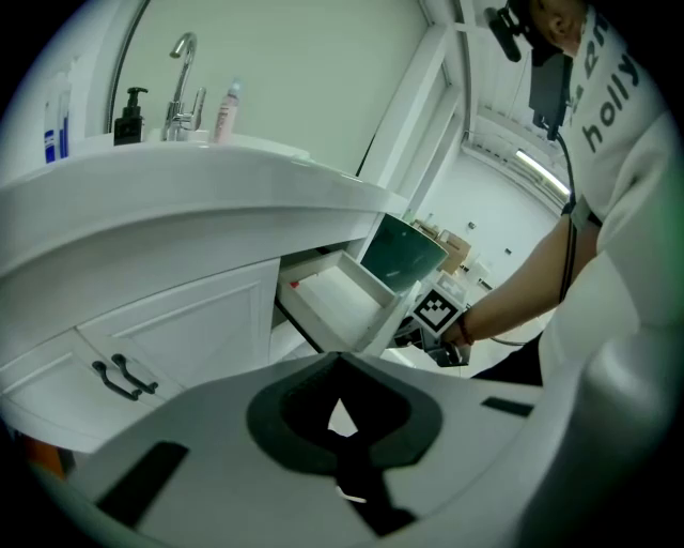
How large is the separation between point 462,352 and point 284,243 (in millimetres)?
357

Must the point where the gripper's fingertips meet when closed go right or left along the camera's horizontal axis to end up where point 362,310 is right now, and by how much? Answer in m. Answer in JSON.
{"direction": "right", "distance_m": 0.056}

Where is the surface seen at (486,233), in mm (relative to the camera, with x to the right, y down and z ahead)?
(3255, -894, 2746)

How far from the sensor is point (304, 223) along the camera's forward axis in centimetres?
23.2

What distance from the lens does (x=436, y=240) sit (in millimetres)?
2275

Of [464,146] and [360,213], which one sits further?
[464,146]

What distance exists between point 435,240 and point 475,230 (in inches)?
64.17

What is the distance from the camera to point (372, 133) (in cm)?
90.4

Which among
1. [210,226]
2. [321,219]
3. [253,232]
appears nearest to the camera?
[210,226]

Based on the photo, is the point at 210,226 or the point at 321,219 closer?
the point at 210,226

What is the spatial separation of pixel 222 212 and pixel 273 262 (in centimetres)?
11.3

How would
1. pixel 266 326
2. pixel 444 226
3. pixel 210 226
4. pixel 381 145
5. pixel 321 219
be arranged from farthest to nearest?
pixel 444 226, pixel 381 145, pixel 266 326, pixel 321 219, pixel 210 226

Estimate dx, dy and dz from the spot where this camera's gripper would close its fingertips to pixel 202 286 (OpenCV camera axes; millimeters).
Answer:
(-171, -39, 50)

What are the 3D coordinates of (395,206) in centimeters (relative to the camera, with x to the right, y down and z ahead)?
(14.7, -17.6, 38.3)

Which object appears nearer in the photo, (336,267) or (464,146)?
(336,267)

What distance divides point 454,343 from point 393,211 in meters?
0.334

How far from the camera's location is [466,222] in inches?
113.62

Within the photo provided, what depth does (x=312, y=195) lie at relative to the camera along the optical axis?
0.176m

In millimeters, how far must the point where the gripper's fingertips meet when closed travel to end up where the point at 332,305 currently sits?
285

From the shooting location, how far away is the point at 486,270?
94.78 inches

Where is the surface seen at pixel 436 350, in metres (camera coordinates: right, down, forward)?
(0.179, 0.139, 0.251)

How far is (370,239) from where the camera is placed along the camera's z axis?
46.3cm

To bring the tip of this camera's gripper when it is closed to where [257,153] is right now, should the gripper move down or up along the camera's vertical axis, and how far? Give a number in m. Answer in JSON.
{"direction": "up", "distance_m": 0.150}

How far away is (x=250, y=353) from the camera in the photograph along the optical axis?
0.331m

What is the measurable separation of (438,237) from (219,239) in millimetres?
2804

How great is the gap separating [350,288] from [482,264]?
11.515ft

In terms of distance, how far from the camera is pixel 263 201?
0.136m
